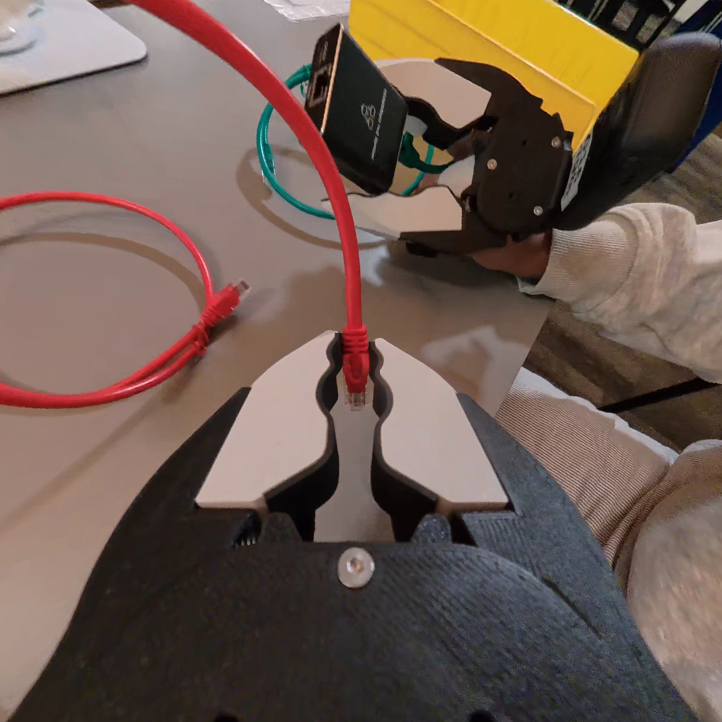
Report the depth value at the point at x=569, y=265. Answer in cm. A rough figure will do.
26 centimeters
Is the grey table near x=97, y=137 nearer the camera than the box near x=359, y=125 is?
nope
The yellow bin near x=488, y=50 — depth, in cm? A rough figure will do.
28 centimeters
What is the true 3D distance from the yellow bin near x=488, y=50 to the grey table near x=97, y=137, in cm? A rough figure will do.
35 centimeters
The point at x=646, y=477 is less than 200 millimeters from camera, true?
nope
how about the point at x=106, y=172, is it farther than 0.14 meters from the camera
yep
